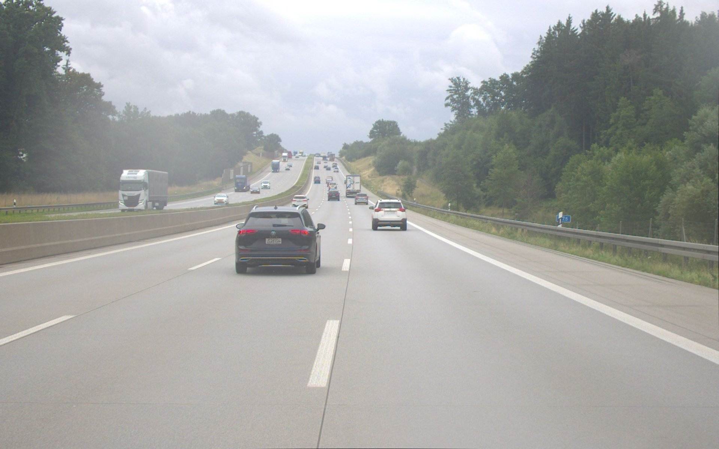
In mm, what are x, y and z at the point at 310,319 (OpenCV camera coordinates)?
(-606, 1288, 16745)

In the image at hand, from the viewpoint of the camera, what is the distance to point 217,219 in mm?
74175

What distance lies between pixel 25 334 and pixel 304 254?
10.3 meters

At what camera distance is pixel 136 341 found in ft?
46.2

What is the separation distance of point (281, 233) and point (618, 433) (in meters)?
16.5

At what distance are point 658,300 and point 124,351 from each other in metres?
10.5

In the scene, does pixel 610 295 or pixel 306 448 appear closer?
pixel 306 448

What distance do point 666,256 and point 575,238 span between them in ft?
42.0

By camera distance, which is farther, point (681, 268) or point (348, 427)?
point (681, 268)

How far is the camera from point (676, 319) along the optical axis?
17.3m

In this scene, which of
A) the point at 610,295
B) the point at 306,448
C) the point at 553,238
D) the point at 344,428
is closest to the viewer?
the point at 306,448

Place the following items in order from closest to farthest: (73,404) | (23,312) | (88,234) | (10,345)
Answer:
(73,404), (10,345), (23,312), (88,234)

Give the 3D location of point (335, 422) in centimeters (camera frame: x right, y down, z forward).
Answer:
(-15, 141, 898)

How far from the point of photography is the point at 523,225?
58363mm

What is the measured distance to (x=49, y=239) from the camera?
35.1m

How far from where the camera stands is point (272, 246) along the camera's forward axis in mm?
24666

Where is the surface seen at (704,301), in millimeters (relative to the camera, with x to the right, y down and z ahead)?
(5586, 1291, 20610)

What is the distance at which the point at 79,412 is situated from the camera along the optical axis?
367 inches

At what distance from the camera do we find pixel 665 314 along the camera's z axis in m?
18.1

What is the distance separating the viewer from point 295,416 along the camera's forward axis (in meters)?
9.21

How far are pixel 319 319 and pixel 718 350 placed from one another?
535 cm

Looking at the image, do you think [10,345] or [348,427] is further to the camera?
[10,345]

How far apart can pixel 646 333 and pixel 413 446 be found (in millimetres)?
7911
